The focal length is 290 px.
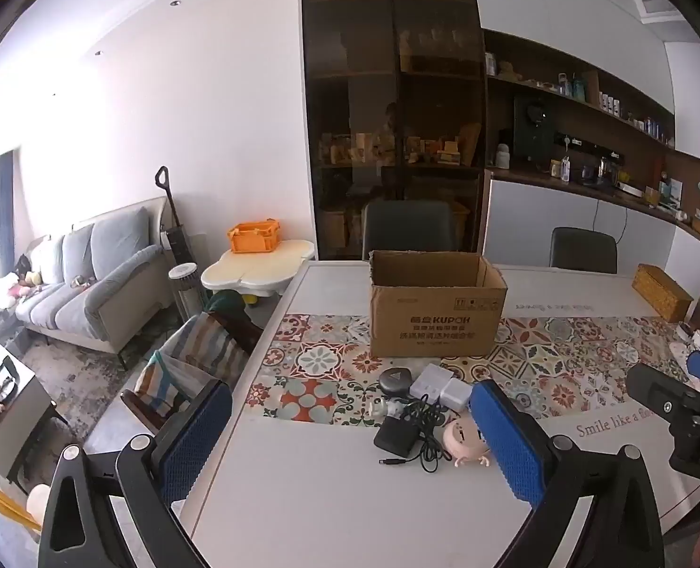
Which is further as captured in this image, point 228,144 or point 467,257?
point 228,144

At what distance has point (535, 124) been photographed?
3.962 feet

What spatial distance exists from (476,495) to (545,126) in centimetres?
180.3

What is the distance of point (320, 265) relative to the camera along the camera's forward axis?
89.3 cm

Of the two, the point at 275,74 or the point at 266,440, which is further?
the point at 275,74

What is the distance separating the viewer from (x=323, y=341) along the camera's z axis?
22.64 inches

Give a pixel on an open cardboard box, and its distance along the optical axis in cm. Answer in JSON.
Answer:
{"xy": [437, 304], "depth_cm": 45.3}

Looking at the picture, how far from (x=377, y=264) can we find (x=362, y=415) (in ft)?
0.97

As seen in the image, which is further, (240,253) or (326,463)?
(240,253)

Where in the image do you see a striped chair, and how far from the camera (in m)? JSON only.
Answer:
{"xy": [199, 356], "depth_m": 0.514}

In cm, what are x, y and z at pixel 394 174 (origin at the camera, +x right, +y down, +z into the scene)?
(21.9, -54.0, 134.5)

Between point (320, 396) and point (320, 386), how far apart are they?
0.02 metres

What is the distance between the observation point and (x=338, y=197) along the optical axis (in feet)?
4.83

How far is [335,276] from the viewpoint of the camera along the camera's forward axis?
0.82 metres

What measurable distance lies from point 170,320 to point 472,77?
247.1 cm

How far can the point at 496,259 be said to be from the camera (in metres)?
1.30

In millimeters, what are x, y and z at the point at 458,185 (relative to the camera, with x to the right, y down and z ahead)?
(566, -523, 1388)

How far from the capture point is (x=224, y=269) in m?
1.51

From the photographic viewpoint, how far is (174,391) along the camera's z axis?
41.3cm
